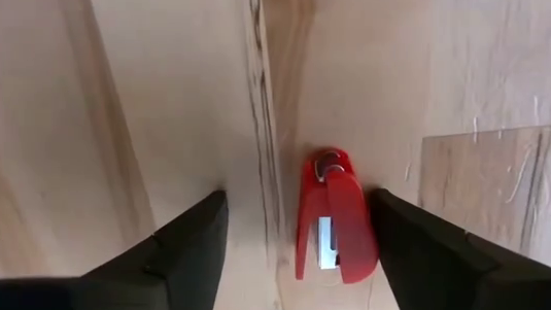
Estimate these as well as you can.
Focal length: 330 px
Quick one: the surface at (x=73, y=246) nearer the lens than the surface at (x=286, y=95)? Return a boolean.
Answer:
False
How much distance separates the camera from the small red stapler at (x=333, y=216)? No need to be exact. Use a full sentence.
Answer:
The camera is separated from the small red stapler at (x=333, y=216) by 8 cm.
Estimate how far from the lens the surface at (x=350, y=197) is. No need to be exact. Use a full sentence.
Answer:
The camera's distance to the surface at (x=350, y=197) comes out to 8 cm.
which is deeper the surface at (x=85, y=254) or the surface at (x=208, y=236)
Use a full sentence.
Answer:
Of the surface at (x=85, y=254) and the surface at (x=208, y=236), the camera is farther from the surface at (x=85, y=254).
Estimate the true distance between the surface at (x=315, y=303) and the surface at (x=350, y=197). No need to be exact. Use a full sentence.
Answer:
The vector from the surface at (x=315, y=303) to the surface at (x=350, y=197) has a length of 5 cm.
